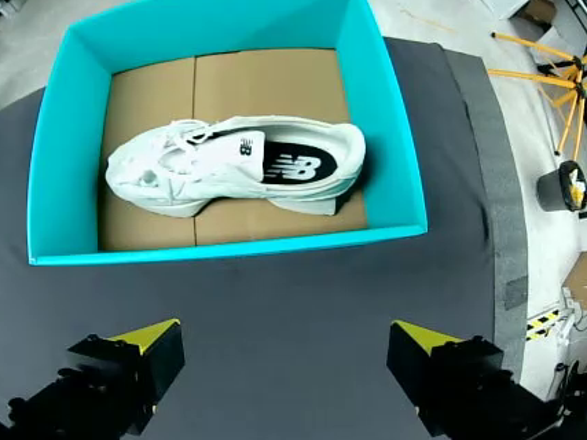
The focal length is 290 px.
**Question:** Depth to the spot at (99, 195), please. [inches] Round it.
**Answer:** 13 in

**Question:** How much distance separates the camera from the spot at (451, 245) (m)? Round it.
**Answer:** 0.36 m

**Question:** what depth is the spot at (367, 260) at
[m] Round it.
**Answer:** 0.35 m

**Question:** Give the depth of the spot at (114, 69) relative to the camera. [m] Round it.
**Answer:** 0.34 m

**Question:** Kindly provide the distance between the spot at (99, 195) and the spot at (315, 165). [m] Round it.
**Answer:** 0.29 m

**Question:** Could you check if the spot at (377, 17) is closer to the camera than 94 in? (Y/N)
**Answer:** Y

